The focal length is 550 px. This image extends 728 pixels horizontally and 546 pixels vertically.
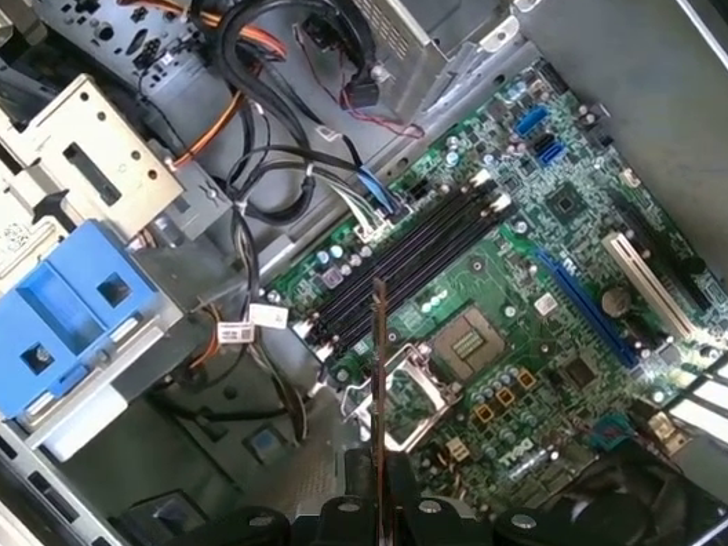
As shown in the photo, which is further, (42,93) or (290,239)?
(290,239)

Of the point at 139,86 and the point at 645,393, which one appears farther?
the point at 645,393

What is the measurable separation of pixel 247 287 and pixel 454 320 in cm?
14.0

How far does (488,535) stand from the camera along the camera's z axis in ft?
0.323

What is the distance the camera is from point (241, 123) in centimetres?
36.1

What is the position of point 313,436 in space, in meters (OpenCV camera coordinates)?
(-0.034, 0.109, 0.357)

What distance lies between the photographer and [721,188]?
0.319m

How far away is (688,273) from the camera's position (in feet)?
1.236

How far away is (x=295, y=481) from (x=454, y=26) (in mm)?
308

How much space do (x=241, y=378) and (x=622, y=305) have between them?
0.875ft

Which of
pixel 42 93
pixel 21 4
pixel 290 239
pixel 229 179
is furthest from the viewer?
pixel 290 239

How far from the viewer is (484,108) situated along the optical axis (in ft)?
1.195

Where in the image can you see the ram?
(378, 404)

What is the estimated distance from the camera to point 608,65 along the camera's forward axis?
323 mm

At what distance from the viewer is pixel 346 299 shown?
363 mm

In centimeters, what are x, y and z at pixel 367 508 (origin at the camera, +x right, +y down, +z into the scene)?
(0.1, 4.9, 11.2)

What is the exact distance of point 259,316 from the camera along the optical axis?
34.1 cm

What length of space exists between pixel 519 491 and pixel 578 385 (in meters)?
0.088
